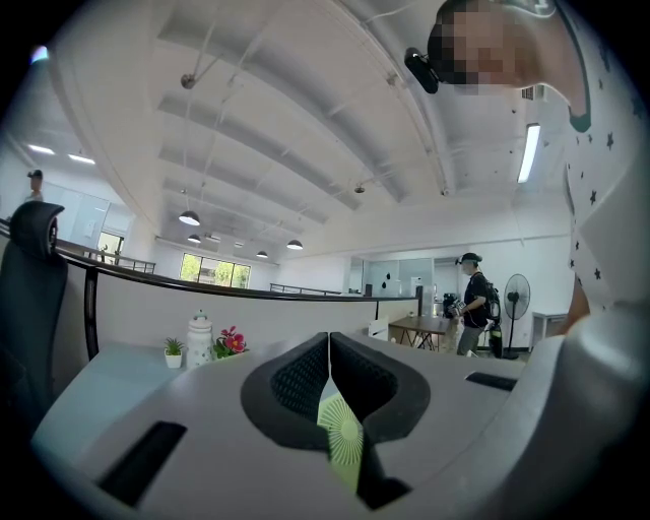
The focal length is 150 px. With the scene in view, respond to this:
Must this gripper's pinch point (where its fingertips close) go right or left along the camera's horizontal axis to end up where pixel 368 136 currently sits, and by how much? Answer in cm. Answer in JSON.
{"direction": "right", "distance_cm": 72.5}

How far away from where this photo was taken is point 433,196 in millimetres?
3269

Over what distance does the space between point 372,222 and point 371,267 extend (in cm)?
190.9

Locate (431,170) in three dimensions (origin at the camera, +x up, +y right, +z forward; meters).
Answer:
(1.690, 2.006, 2.353)

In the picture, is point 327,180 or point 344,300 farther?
point 327,180

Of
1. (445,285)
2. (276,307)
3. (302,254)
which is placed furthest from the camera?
(302,254)

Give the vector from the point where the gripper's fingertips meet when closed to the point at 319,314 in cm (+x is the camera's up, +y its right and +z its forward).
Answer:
(-28.0, -4.9, 76.3)

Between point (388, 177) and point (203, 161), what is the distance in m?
4.418

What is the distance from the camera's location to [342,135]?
217.6 centimetres

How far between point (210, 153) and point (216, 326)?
12.845ft

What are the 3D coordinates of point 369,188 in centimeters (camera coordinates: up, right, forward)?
(178.9, 109.6, 363.9)

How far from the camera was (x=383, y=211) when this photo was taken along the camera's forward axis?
13.953 ft

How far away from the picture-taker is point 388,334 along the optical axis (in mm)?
1451

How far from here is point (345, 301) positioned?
1.054m

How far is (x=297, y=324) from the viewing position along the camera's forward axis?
30.00 inches

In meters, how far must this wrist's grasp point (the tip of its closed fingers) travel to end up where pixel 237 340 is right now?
0.440

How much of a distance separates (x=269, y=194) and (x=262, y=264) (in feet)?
8.193

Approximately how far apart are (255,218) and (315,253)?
2.457 m

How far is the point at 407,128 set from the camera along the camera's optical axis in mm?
1856

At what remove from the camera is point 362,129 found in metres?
2.095

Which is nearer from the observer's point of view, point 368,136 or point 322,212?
point 368,136

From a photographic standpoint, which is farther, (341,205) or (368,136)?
(341,205)

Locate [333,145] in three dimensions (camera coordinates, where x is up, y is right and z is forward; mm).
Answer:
(2142, 139, 2524)

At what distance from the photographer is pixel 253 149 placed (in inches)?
96.86

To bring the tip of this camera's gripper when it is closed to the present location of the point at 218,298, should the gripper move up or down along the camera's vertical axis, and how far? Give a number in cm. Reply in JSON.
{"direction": "down", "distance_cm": 10.5}

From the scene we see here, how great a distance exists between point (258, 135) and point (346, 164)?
188.7 centimetres

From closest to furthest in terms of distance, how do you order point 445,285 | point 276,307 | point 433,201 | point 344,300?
point 276,307, point 344,300, point 433,201, point 445,285
